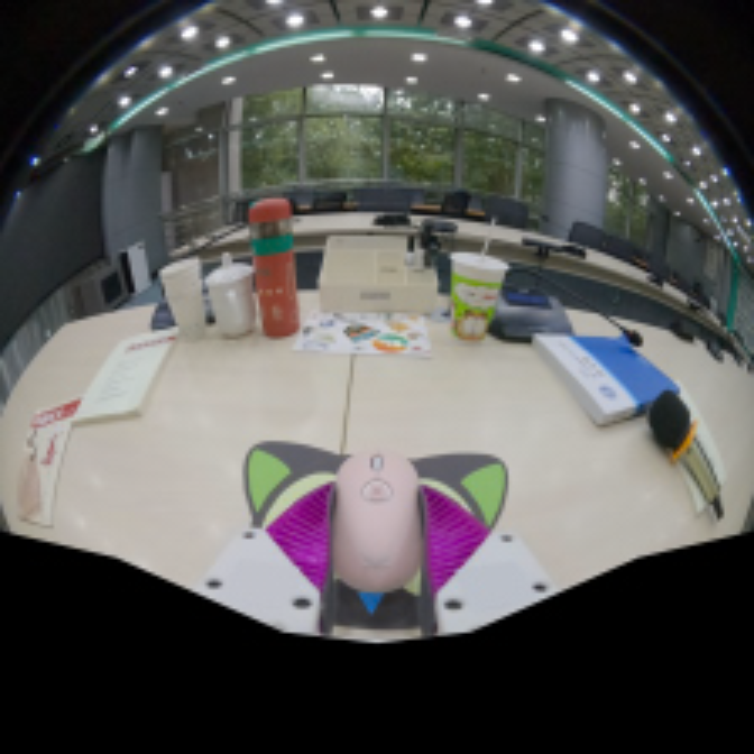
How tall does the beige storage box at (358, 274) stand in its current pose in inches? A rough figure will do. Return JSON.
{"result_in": 4}

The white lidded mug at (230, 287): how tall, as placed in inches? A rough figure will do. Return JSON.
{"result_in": 4}

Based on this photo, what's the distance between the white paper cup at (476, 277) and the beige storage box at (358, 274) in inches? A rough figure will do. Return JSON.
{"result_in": 9}

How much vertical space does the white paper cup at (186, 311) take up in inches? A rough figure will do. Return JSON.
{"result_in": 3}

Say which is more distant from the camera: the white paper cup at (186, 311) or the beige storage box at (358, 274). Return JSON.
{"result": "beige storage box"}

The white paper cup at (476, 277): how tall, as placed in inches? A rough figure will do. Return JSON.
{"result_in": 5}

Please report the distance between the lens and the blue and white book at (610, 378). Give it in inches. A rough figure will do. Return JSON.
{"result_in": 14}

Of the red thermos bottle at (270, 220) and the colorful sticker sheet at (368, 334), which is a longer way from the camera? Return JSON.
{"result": "colorful sticker sheet"}

